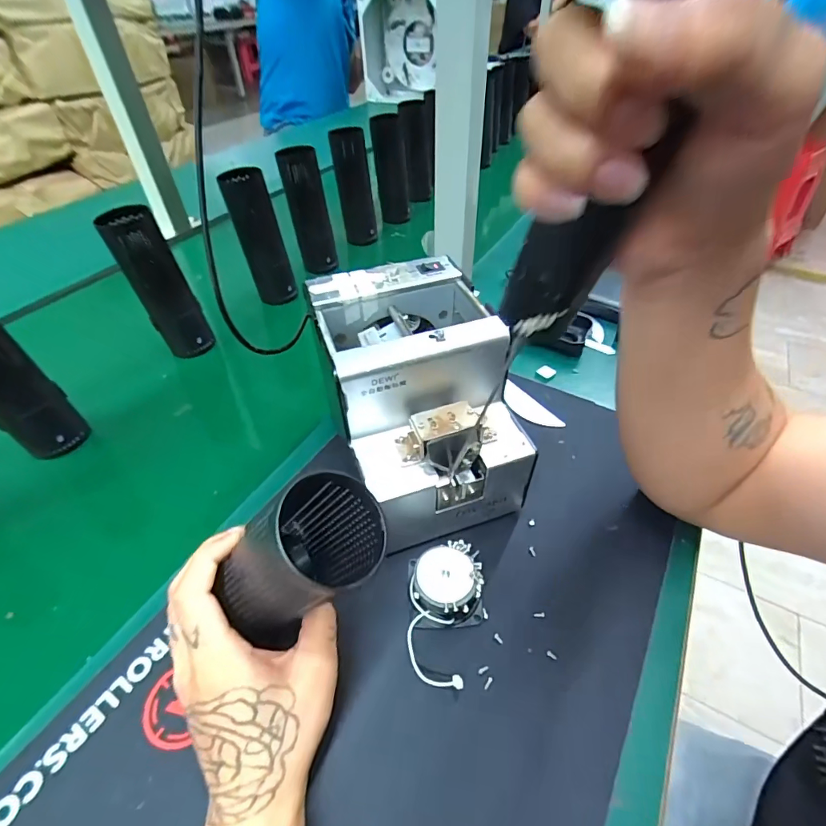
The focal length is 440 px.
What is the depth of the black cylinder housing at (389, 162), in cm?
78.9
